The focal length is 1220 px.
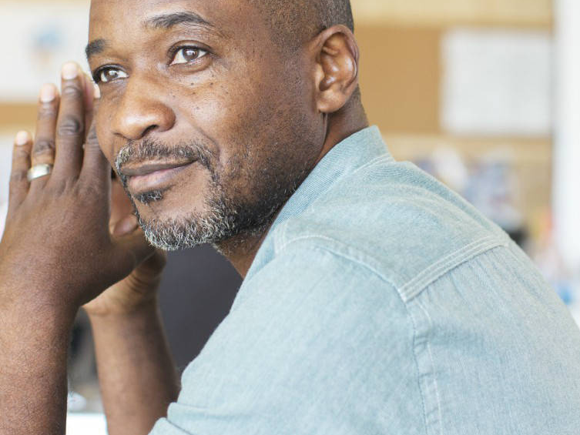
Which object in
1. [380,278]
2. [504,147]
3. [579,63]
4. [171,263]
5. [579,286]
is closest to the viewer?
[380,278]

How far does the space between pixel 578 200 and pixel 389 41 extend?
110 inches

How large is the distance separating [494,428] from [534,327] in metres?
0.09

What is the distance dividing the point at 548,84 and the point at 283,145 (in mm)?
6631

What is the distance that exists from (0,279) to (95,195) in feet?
0.36

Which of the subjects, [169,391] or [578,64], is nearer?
[169,391]

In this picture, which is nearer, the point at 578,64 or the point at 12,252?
the point at 12,252

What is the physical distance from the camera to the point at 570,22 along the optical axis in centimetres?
482

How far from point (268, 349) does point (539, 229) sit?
5.12 m

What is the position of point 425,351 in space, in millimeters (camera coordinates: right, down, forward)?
(81, 80, 723)

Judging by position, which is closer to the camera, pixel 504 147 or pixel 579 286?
pixel 579 286

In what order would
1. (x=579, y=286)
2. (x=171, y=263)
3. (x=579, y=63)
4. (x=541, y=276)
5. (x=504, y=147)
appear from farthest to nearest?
1. (x=504, y=147)
2. (x=579, y=63)
3. (x=579, y=286)
4. (x=171, y=263)
5. (x=541, y=276)

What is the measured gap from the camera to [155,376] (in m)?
1.20

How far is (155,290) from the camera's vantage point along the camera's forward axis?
1195mm

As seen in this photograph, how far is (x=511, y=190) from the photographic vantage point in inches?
284

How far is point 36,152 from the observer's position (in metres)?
1.03

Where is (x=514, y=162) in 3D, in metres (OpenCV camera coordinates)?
(1.34, -0.33, 7.24)

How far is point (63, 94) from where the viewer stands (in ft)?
3.44

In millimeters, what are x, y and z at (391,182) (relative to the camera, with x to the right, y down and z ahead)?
(73, -25, 876)

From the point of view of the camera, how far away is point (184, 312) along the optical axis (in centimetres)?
166

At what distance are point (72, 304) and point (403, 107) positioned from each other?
6.45 meters

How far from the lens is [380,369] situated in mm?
714

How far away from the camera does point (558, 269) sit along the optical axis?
3946mm
